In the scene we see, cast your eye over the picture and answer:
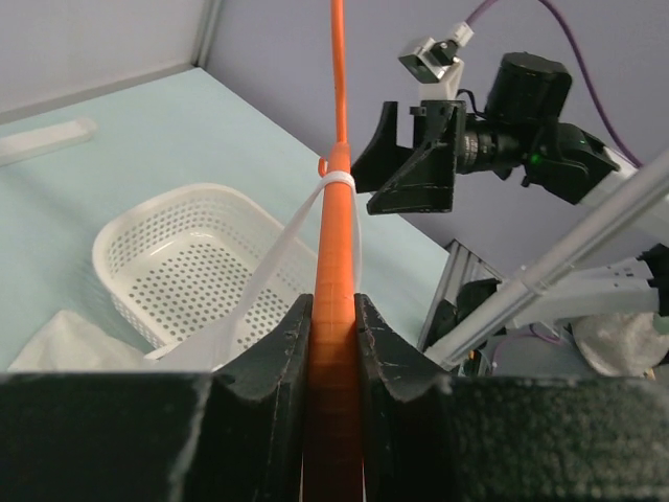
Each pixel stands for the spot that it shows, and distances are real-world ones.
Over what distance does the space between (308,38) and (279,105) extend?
16.2cm

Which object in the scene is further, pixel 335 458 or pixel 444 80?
pixel 444 80

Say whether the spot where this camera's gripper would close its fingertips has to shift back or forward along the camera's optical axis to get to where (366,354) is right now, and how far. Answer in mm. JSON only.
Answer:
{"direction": "back", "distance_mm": 57}

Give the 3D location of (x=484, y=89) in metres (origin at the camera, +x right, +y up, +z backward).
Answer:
(0.274, 0.308, -0.759)

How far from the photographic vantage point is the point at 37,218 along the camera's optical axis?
52.0cm

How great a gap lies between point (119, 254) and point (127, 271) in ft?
0.11

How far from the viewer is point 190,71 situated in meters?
0.88

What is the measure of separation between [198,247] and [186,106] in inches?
14.02

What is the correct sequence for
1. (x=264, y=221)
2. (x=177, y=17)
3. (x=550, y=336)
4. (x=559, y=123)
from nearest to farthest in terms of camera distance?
(x=559, y=123)
(x=264, y=221)
(x=177, y=17)
(x=550, y=336)

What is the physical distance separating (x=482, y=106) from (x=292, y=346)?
0.80 metres

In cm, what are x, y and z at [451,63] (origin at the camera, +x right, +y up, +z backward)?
(11.1, 18.7, -39.7)

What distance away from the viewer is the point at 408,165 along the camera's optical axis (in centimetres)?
38.4

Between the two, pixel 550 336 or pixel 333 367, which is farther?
pixel 550 336

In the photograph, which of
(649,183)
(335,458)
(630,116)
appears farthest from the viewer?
(630,116)

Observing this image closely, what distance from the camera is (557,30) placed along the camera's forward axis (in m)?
0.67

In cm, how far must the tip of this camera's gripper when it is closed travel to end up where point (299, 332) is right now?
4.5

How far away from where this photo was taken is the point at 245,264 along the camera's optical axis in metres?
0.62

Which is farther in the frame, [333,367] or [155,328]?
[155,328]

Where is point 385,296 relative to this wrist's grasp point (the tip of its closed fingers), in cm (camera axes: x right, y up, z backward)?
(8.6, -5.8, -58.4)

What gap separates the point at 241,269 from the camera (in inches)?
24.32

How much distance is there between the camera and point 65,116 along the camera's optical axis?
2.111 feet

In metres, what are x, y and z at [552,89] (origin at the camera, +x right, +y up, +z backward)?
(0.210, 0.162, -0.397)

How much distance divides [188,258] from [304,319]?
1.682ft

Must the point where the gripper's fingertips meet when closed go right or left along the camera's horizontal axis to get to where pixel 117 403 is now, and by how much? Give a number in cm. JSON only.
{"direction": "left", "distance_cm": 1.6}

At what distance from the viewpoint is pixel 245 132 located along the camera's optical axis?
0.84 metres

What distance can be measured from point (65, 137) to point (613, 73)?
0.88m

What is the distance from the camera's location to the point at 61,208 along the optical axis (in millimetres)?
543
